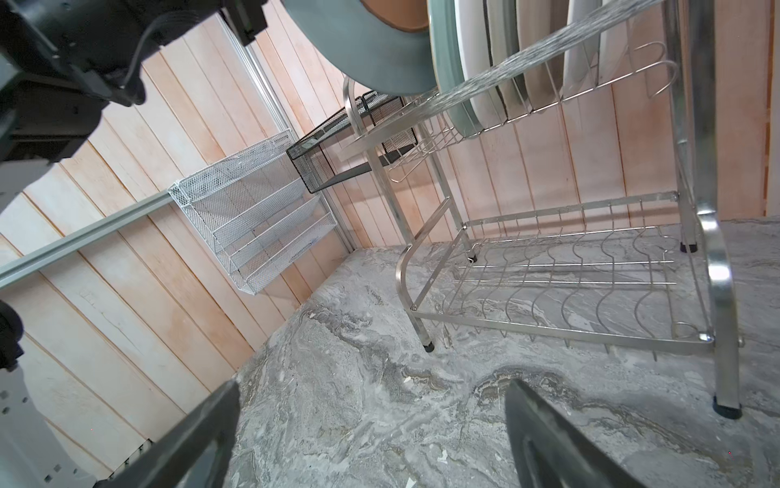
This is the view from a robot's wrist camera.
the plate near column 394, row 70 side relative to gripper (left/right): Right
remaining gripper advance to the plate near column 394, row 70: 25.1 cm
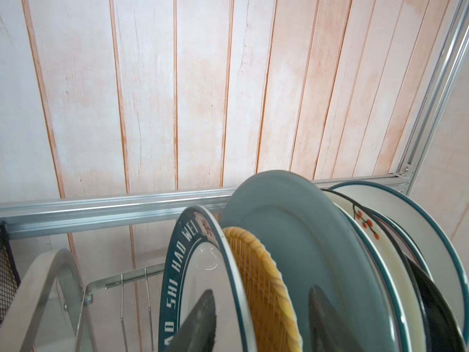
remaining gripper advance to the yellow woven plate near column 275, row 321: 1.9 cm
